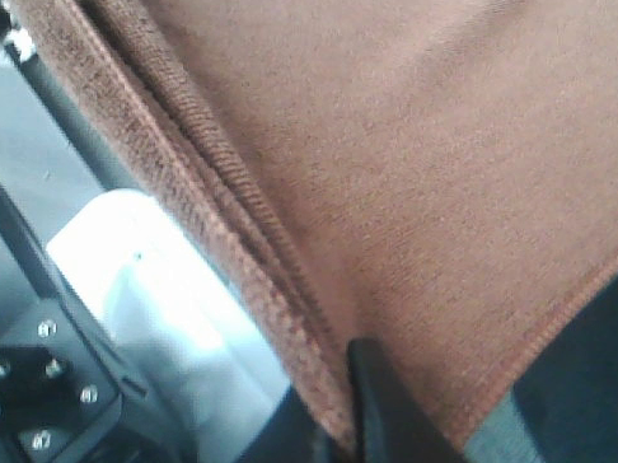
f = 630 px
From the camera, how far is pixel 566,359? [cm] The camera is 33 cm from pixel 566,359.
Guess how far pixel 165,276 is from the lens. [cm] Looks like 59 cm.
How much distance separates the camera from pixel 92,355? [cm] Maybe 38 cm.
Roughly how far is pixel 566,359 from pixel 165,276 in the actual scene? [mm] Straight line: 376 mm.
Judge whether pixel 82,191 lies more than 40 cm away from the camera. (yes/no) yes
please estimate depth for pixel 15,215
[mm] 479 mm or so.
